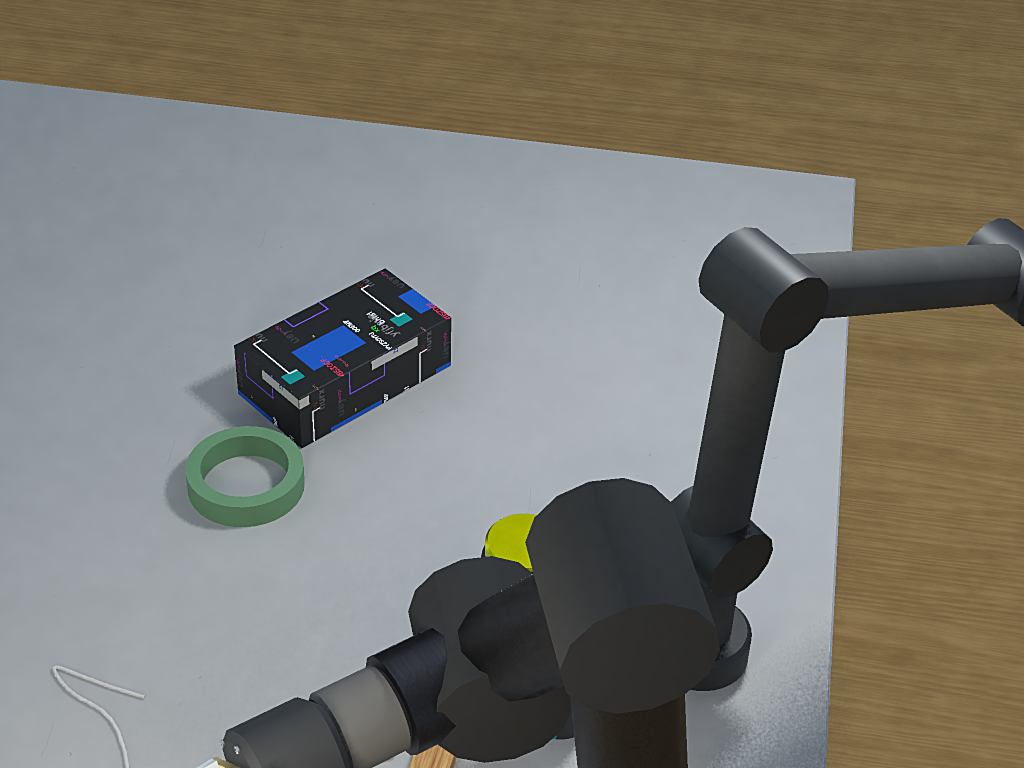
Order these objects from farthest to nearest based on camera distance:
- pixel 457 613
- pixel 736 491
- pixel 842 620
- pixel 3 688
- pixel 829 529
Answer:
pixel 842 620 → pixel 829 529 → pixel 3 688 → pixel 736 491 → pixel 457 613

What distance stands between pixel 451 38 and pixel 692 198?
1.99m

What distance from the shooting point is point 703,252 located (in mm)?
1967

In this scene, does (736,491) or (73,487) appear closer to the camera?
(736,491)

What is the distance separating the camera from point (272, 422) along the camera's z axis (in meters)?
1.76

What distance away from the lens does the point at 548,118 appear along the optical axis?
3.72 metres

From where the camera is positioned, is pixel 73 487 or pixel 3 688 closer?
pixel 3 688

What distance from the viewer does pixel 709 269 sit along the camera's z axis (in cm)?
132.1

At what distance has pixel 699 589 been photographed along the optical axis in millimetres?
1049

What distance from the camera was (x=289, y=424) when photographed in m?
1.73

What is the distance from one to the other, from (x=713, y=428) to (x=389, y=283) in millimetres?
517

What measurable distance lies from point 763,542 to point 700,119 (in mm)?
2372

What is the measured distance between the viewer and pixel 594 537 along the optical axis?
3.448 ft

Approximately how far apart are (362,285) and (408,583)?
0.33 meters

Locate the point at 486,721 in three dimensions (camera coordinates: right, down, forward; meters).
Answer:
(-0.016, 0.207, 1.195)

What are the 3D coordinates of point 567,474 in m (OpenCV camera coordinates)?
(0.049, 0.080, 1.719)

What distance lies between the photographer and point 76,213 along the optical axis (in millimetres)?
1986

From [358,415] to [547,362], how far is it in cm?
19.2

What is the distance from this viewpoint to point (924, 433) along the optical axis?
10.116 ft

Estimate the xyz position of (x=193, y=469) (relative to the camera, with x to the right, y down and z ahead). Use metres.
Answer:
(-0.274, 0.074, 1.676)

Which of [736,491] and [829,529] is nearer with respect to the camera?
[736,491]

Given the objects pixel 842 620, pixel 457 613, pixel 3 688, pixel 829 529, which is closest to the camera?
pixel 457 613

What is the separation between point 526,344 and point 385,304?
146mm
